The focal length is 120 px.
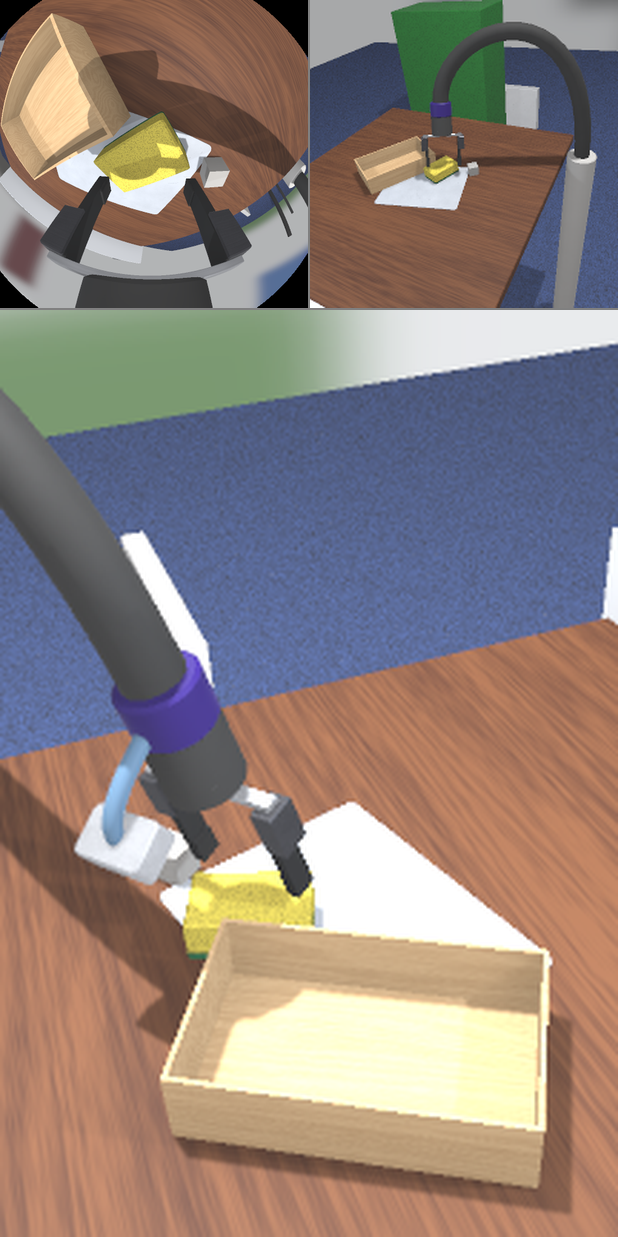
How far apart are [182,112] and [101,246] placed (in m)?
0.62

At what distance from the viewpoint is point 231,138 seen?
13.7 cm

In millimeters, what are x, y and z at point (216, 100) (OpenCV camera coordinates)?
(74, -62, 112)

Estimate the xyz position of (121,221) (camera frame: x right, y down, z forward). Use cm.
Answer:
(-10.0, 21.1, 30.8)

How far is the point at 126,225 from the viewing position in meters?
0.32

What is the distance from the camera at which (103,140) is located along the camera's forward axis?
8.5 centimetres

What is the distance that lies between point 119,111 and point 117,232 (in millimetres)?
465

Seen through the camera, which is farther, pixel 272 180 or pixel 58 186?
pixel 58 186

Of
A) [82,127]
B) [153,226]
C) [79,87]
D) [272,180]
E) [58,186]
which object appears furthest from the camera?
[153,226]

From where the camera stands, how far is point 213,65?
3.57 inches

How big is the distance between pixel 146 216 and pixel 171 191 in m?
0.12

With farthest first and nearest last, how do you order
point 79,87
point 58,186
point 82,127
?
point 58,186 → point 82,127 → point 79,87

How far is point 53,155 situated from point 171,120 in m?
0.23

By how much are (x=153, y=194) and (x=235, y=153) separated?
6.22 inches

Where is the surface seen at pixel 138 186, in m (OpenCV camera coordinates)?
(-0.018, 0.041, 0.143)

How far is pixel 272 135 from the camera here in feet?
0.40

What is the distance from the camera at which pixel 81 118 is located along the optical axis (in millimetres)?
130

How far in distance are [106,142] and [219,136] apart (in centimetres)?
15.3

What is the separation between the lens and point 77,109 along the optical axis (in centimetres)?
12.3

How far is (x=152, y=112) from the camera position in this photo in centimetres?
12.8

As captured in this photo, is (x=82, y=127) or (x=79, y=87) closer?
(x=79, y=87)

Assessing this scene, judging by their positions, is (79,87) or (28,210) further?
(28,210)

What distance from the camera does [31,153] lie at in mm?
148
